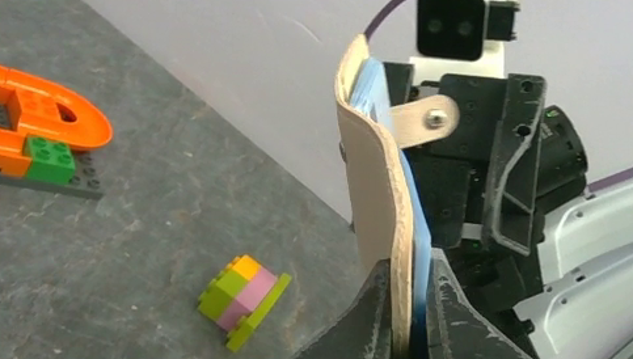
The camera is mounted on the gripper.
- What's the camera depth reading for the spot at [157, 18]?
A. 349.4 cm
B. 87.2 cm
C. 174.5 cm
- B
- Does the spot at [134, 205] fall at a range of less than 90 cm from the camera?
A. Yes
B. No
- A
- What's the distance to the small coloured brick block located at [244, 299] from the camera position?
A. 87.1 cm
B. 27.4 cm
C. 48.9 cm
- C
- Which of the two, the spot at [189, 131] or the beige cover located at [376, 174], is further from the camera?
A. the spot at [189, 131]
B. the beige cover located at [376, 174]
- A
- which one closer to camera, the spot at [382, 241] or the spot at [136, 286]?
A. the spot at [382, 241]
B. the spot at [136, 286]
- A
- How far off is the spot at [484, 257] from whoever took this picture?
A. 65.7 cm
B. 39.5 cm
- B
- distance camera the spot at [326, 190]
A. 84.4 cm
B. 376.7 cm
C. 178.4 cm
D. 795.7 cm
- A
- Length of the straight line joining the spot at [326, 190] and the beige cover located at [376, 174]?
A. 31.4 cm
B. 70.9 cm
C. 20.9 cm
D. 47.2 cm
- B
